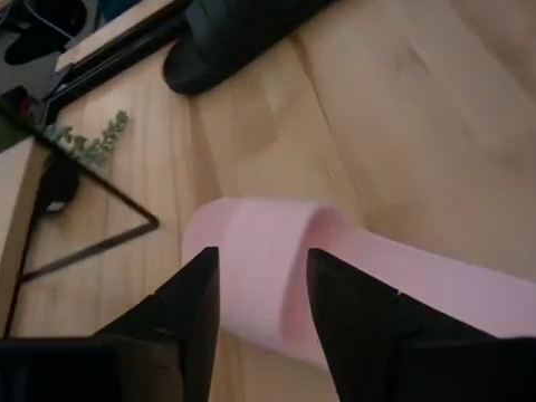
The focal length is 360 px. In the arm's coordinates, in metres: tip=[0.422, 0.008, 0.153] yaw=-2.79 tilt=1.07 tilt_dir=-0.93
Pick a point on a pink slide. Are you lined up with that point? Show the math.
Pink slide: at (265, 230)
Where the gripper would land if lowered vertically: (369, 372)
Offset right in the picture ≈ -0.041 m
Offset up in the picture ≈ 0.084 m
Picture right, in the arm's axes = (cos(yaw), sin(yaw)) = (cos(-2.79), sin(-2.79)) = (-0.939, -0.344)
Picture up, in the arm's axes = (-sin(yaw), cos(yaw)) = (0.344, -0.939)
Move = offset right * picture right + offset up * picture up = -0.041 * (-0.939, -0.344) + 0.084 * (0.344, -0.939) = (0.067, -0.065) m
Target = tip + move = (0.422, 0.008) + (0.067, -0.065) = (0.489, -0.057) m
Length of the move = sqrt(0.067^2 + (-0.065)^2) = 0.093 m
Lined up (within 0.02 m)? 0.093 >= 0.02, so no
